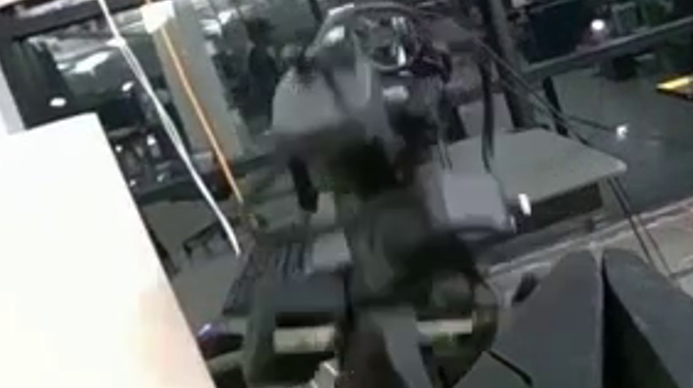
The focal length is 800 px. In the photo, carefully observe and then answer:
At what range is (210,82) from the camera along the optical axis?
12.731 feet

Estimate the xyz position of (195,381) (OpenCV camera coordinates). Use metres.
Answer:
(-0.101, 0.131, 0.607)

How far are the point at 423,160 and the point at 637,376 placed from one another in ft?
1.18

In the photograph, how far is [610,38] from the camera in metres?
3.82

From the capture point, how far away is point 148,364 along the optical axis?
1.876 ft

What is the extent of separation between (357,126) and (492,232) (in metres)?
0.09

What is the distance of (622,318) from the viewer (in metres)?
0.08

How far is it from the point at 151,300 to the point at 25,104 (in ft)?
11.87

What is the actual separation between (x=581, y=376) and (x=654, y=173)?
164.86 inches

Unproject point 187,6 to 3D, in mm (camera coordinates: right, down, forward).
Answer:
(-695, -859, 3822)

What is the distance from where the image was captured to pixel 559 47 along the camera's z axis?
386.7 centimetres

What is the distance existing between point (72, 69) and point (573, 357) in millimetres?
4058

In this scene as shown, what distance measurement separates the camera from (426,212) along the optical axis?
0.43m

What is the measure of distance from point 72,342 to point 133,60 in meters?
3.47

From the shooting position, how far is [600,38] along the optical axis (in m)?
3.83

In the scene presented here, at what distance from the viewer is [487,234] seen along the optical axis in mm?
425

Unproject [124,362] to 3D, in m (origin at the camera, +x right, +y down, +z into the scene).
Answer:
(-0.137, 0.106, 0.560)

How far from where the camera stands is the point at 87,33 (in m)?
3.86
